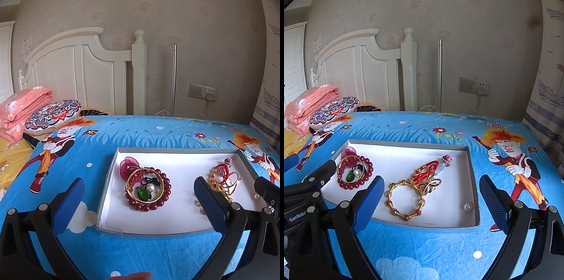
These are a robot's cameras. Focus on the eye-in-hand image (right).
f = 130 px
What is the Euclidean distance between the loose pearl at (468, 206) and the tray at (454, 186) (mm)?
46 millimetres
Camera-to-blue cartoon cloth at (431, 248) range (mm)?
138 millimetres
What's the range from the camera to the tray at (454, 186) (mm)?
223 millimetres
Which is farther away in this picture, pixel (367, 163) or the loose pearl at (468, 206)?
pixel (367, 163)
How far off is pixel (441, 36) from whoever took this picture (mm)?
589 millimetres
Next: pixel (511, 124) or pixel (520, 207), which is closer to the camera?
pixel (520, 207)
